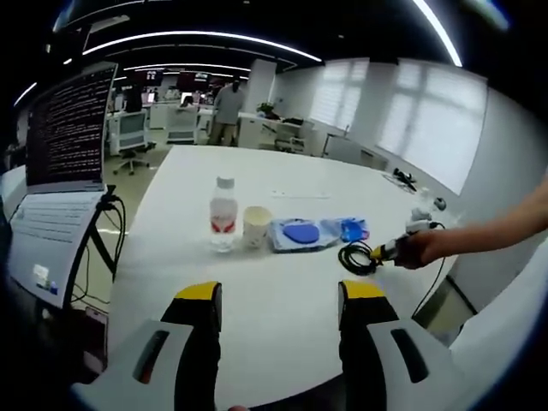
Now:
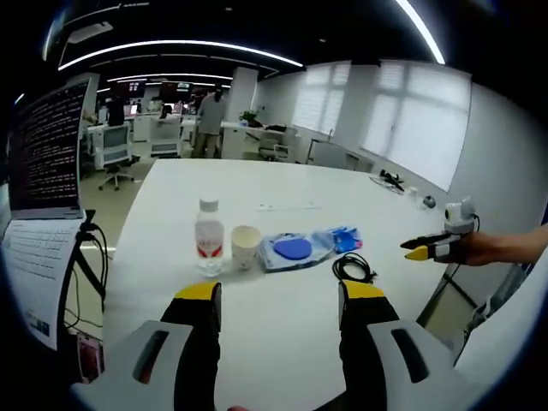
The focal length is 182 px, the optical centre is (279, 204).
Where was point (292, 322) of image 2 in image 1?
[295, 300]
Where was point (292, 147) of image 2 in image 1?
[308, 141]
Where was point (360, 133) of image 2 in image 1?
[376, 130]
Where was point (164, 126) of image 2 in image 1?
[183, 114]
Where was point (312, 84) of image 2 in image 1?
[330, 79]
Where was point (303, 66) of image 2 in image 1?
[322, 61]
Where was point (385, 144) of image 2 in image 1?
[400, 143]
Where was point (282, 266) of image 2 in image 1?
[290, 248]
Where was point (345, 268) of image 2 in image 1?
[351, 255]
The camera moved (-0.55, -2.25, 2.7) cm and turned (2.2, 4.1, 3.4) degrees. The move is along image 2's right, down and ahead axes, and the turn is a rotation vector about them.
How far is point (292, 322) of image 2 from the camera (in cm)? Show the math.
Same point in image 1: (295, 300)
Lens distortion: too large to triangulate
Depth ≈ 29.6 cm
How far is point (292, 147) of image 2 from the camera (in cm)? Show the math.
Same point in image 1: (308, 141)
Lens distortion: small
With the camera's turn undone = (308, 141) rotated by (-2.2, -4.1, -3.4) degrees = (291, 148)
Shift in x = 291 − 292 = -1 px, too small to triangulate
Depth ≈ 328.3 cm
